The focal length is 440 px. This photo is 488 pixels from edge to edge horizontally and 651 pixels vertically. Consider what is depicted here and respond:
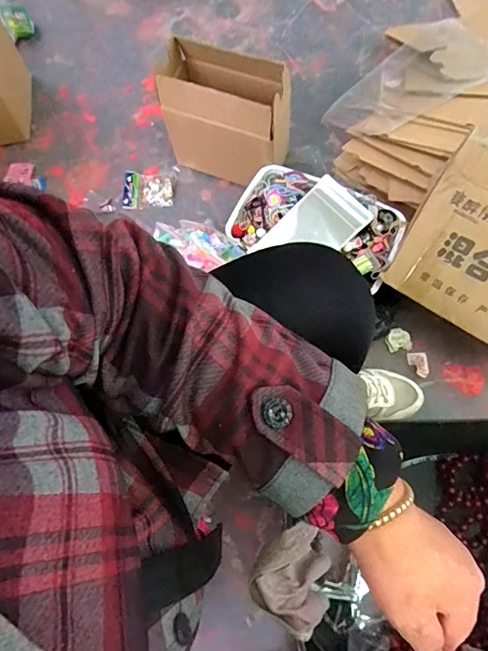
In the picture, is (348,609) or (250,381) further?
(348,609)

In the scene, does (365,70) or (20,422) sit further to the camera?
(365,70)

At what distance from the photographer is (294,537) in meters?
0.529

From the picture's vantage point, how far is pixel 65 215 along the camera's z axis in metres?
0.235

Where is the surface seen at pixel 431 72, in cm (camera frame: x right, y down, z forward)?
(38.1, -51.6, 89.1)

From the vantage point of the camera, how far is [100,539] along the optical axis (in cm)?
21.2

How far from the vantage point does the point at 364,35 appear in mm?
1062

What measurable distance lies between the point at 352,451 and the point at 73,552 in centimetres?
15.3

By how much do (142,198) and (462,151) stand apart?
24.31 inches

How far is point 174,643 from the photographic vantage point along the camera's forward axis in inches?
10.60

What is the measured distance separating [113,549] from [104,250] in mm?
156

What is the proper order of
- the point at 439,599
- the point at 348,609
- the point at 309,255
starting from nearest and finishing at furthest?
the point at 439,599 < the point at 309,255 < the point at 348,609

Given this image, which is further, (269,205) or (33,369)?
(269,205)

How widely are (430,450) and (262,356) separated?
56.4cm

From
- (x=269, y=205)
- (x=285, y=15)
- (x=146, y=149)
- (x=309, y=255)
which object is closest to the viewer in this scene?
(x=309, y=255)

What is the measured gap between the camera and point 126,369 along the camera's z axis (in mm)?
269

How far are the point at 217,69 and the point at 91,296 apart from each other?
77.2 cm

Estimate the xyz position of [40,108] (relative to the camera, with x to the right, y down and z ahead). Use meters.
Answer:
(-0.480, -0.513, 1.034)

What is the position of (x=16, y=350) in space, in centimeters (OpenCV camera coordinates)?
(-10.2, 1.1, 19.6)

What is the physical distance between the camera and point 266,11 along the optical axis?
3.648 ft

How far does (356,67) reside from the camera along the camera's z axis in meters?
1.034

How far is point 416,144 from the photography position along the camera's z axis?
0.819 metres

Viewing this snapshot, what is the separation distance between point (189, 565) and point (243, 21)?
4.038ft
